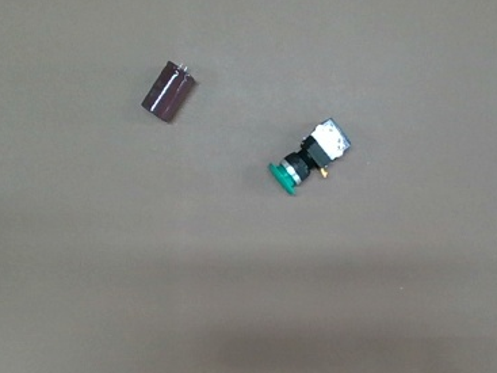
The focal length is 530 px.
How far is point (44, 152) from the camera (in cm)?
53.8
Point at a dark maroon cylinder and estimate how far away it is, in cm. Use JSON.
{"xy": [174, 83], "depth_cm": 50.3}
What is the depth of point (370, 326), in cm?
56.3
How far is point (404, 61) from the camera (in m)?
0.519
